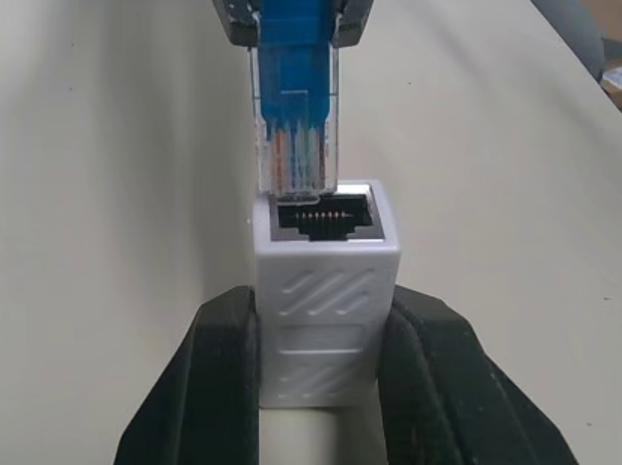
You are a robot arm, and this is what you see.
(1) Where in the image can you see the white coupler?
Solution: (321,291)
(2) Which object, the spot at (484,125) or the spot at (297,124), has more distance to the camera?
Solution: Checking the spot at (484,125) against the spot at (297,124), the farther from the camera turns out to be the spot at (484,125).
